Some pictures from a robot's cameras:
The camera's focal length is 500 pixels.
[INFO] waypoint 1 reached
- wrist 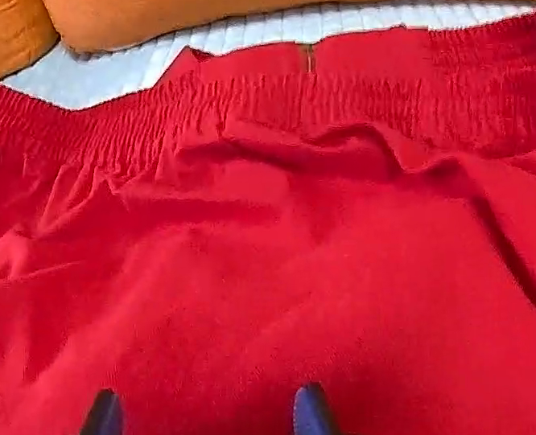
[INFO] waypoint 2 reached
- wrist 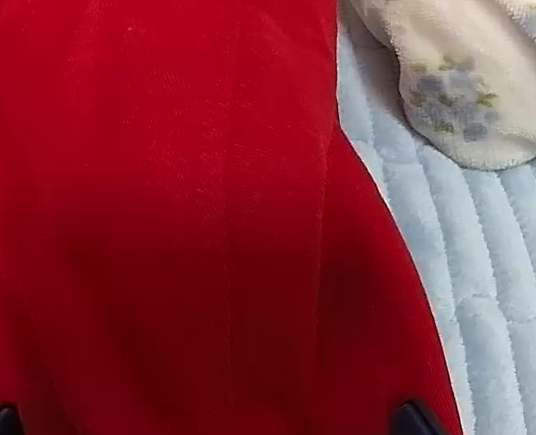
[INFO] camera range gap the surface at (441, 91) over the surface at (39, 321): 4 cm
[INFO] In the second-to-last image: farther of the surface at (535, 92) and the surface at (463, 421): The surface at (535, 92)
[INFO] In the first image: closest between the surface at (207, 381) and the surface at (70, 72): The surface at (207, 381)
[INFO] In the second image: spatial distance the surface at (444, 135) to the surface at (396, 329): 8 cm
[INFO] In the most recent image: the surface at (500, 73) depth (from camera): 14 cm
